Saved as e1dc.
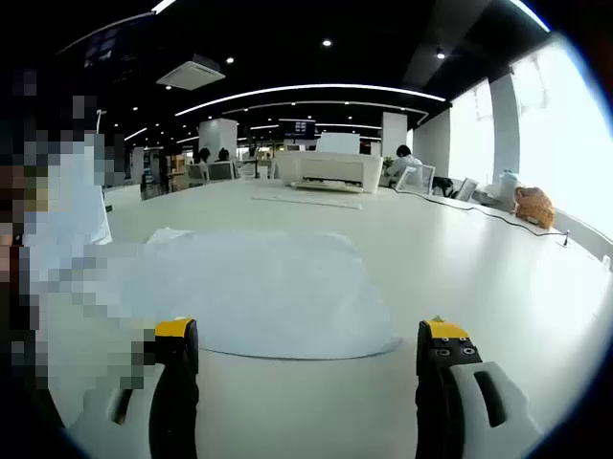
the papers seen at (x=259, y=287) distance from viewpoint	0.160 metres
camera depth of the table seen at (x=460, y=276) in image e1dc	0.174 metres
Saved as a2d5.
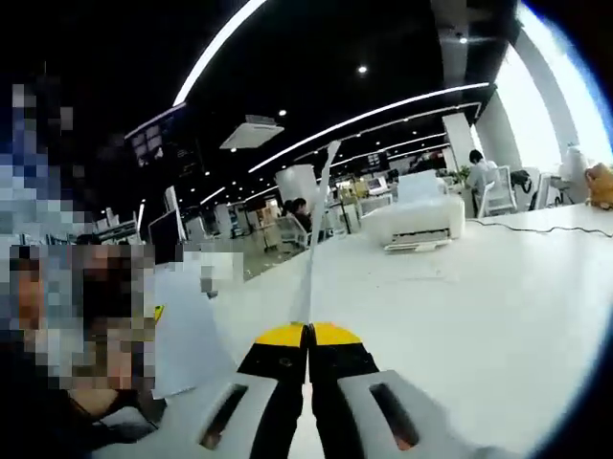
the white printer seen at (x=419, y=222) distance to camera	0.696 metres
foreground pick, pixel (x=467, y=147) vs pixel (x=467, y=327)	pixel (x=467, y=327)
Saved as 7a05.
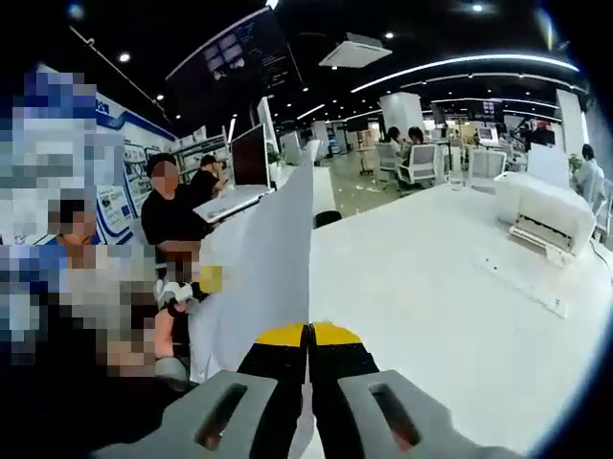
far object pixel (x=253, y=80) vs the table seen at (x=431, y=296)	pixel (x=253, y=80)
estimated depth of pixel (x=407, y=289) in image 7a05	0.336 metres
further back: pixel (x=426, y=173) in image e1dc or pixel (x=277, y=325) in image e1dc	pixel (x=426, y=173) in image e1dc
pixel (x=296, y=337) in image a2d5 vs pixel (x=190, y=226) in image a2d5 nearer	pixel (x=296, y=337) in image a2d5
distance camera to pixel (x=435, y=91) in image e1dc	2.756 metres
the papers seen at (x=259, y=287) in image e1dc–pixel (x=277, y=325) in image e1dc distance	0.046 metres
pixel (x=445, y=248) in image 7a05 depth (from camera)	0.414 metres
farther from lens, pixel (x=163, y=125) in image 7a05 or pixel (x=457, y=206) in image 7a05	pixel (x=163, y=125) in image 7a05
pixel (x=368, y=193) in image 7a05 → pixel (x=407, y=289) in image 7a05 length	3.525 metres
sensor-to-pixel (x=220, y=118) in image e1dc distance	5.384 metres
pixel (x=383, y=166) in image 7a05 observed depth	3.402 metres
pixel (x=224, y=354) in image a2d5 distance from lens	0.339 metres
